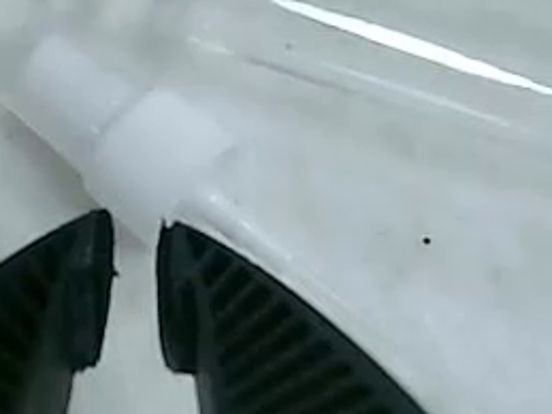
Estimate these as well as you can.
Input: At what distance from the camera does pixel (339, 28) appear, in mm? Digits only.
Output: 188
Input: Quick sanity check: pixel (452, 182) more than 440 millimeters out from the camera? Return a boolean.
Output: False
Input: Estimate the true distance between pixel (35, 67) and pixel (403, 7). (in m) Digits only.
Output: 0.073
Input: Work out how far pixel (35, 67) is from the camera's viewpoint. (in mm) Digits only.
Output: 175
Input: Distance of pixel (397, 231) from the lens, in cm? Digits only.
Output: 17.9
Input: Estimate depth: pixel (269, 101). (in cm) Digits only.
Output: 18.4
